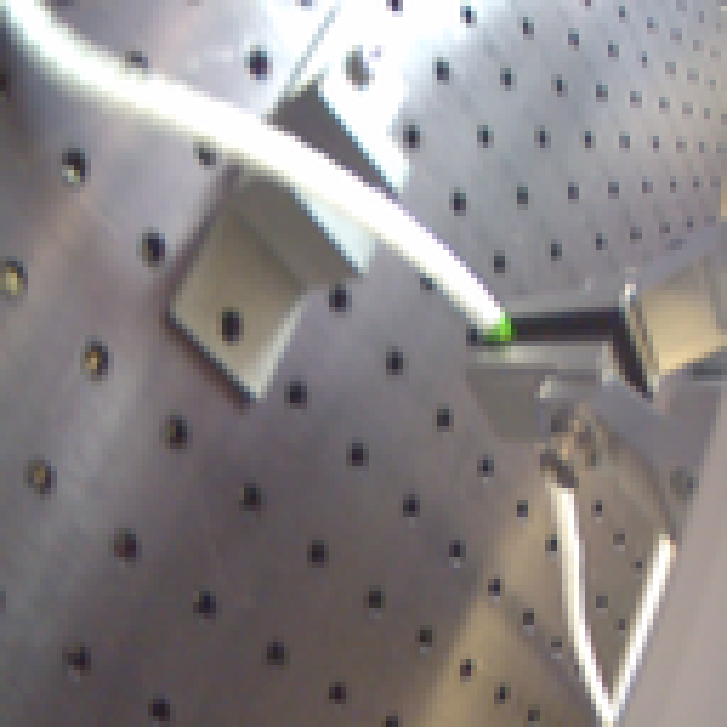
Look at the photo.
Question: depth from camera for the surface at column 525, row 462
(Unit: cm) Tell me briefly.
Answer: Around 21.8cm.

Question: depth of the surface at column 127, row 48
(Unit: cm) Tell me briefly.
Answer: Around 13.2cm.

Question: What's the depth of the surface at column 406, row 389 in this frame? (Unit: cm) Tell me briefly.
Answer: That's 18.3cm.

